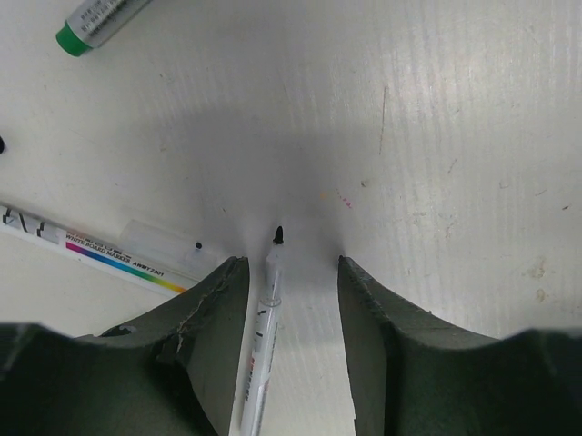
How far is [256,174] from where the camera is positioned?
13.8 centimetres

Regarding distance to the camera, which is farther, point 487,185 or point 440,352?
point 487,185

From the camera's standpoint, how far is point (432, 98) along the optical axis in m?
0.122

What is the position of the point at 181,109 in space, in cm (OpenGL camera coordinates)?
(-4.0, 4.1, -13.0)

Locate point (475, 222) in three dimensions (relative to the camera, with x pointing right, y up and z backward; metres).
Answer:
(0.072, -0.001, -0.139)

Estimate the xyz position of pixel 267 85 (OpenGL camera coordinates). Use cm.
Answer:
(-0.8, 4.8, -12.5)

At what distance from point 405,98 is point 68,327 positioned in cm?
18.8

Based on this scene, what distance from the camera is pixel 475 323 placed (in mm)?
158

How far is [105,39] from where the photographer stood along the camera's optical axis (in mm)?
122

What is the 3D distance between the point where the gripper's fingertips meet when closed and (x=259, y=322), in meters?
0.035

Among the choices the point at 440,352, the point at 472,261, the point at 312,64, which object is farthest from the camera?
the point at 472,261

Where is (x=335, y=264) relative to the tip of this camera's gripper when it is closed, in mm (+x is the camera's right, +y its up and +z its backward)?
(18, 0, -2)

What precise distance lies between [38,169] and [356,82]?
131 millimetres

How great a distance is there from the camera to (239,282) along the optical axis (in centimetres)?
12.8

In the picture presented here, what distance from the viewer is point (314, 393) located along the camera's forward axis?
0.183m

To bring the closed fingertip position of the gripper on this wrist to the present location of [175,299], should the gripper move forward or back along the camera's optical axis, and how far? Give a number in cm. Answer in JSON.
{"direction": "back", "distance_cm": 5.3}

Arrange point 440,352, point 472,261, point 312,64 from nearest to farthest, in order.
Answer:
point 440,352
point 312,64
point 472,261

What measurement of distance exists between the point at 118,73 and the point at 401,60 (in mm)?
99

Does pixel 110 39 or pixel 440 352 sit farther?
pixel 110 39

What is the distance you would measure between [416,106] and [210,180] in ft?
0.265

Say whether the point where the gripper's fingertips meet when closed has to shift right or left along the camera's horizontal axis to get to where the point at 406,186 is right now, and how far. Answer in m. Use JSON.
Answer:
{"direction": "right", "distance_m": 0.044}

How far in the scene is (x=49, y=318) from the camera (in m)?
0.176

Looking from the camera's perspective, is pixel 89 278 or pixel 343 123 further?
pixel 89 278

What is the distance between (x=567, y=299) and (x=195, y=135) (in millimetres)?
167

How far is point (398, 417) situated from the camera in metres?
0.067

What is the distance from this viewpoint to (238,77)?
0.408 ft

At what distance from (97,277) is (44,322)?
0.045 meters
